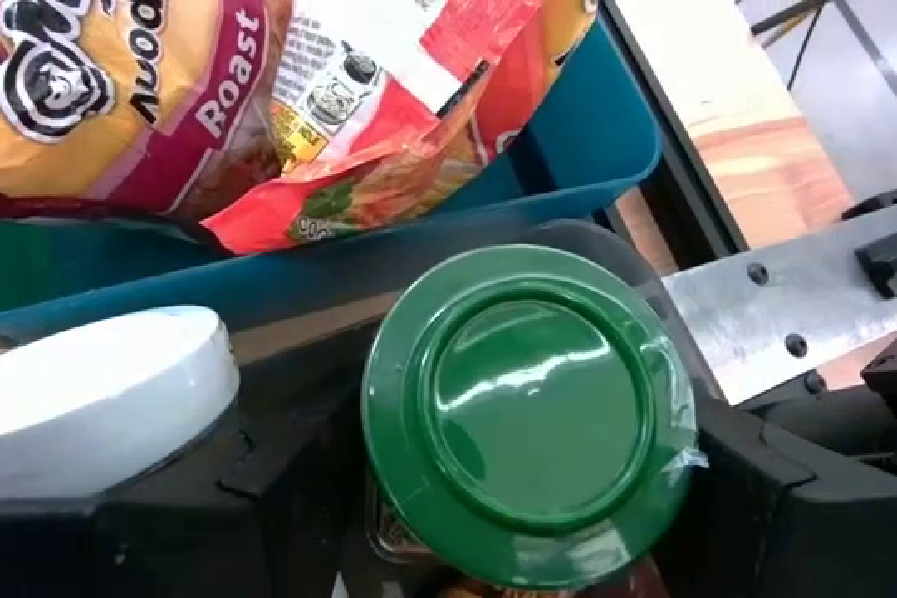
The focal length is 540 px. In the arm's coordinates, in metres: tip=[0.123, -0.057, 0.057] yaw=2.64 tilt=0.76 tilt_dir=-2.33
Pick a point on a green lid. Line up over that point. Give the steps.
Green lid: at (524, 407)
Spot straight below the gripper: (498, 388)
Offset right in the picture ≈ -0.009 m (measured parallel to the ground, though from here the point appears right of the landing spot)
Offset up in the picture ≈ -0.009 m
Picture right, in the arm's axes = (cos(yaw), sin(yaw)) = (cos(2.64), sin(2.64)) = (-0.877, 0.481)
Picture up, in the arm's axes = (-sin(yaw), cos(yaw)) = (-0.481, -0.877)
Move = offset right × picture right + offset up × picture up = -0.009 × (-0.877, 0.481) + (-0.009) × (-0.481, -0.877) = (0.012, 0.004) m
New position = tip + move = (0.123, -0.057) + (0.012, 0.004) = (0.135, -0.053) m
Length of the move = √(0.012² + 0.004²) = 0.013 m
Lined up before the move (within 0.02 m)? 0.013 < 0.02, so yes
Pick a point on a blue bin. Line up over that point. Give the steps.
Blue bin: at (414, 233)
Spot straight below the gripper: (498, 388)
Offset right in the picture ≈ -0.016 m
Offset up in the picture ≈ 0.039 m
Picture right, in the arm's axes = (cos(yaw), sin(yaw)) = (cos(2.64), sin(2.64)) = (-0.877, 0.481)
Picture up, in the arm's axes = (-sin(yaw), cos(yaw)) = (-0.481, -0.877)
Move = offset right × picture right + offset up × picture up = -0.016 × (-0.877, 0.481) + 0.039 × (-0.481, -0.877) = (-0.005, -0.042) m
New position = tip + move = (0.123, -0.057) + (-0.005, -0.042) = (0.118, -0.099) m
Length of the move = √((-0.005)² + (-0.042)²) = 0.042 m
Lined up before the move (within 0.02 m)? 0.042 ≥ 0.02, so no
